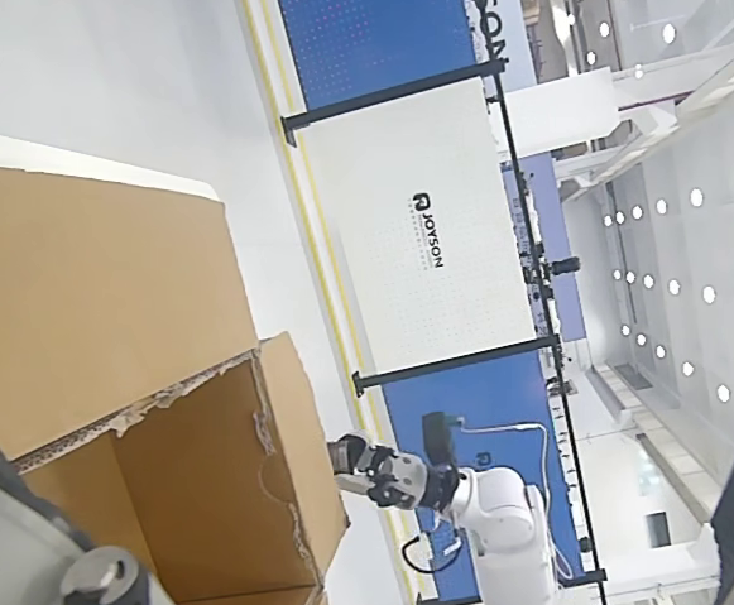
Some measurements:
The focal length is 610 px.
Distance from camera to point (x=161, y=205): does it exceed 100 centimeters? Nope.
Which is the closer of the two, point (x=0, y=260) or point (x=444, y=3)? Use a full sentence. The nearer to the camera, of point (x=0, y=260) and point (x=444, y=3), is point (x=0, y=260).
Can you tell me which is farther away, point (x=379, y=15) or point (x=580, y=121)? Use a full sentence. In terms of distance to the camera, between point (x=379, y=15) and point (x=580, y=121) the larger belongs to point (x=580, y=121).
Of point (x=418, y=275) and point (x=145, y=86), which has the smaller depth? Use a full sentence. When point (x=418, y=275) and point (x=145, y=86) are compared by distance to the camera, the closer is point (x=145, y=86).
